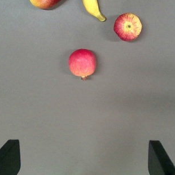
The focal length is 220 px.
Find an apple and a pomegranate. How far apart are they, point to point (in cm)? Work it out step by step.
Apple: pixel (127, 27), depth ≈ 56.6 cm
Pomegranate: pixel (82, 63), depth ≈ 58.3 cm
Difference across the image ≈ 15.0 cm
Depth difference = 58.3 − 56.6 = 1.7 cm
Distance = √(difference across the image² + depth difference²) = √(15.0² + 1.7²) = 15.1 cm
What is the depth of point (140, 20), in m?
0.621
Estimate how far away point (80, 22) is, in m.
0.632
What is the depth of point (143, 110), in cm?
66.8
